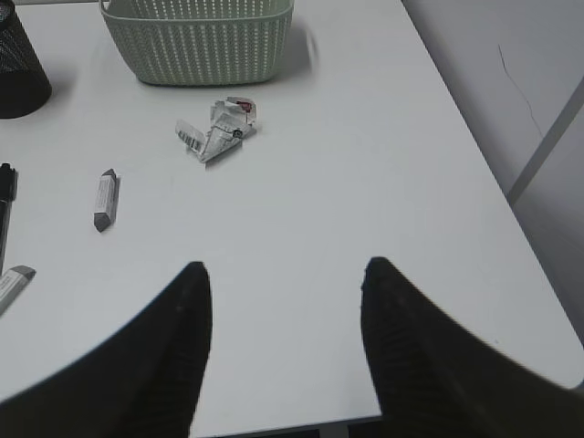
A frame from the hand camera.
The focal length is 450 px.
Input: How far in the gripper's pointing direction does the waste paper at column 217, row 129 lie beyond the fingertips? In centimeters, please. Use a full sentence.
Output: Counting only the direction the gripper points, the waste paper at column 217, row 129 is ahead of the jaw tips by 34.0 cm.
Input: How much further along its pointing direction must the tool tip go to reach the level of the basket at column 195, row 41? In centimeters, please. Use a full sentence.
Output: Looking down the gripper's axis, the fingertips are behind the basket at column 195, row 41 by 38.8 cm.
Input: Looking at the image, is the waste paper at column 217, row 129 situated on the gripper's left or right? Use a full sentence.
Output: To reach the waste paper at column 217, row 129, the hand has to go left.
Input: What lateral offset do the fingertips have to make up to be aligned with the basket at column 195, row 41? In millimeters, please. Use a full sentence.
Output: To be in line with the basket at column 195, row 41, the fingertips should slide 88 mm left.
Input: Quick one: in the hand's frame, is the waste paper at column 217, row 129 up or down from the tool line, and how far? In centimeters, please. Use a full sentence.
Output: The TCP, moving up or down in the gripper's own frame to center on the waste paper at column 217, row 129, needs to go 4.5 cm down.
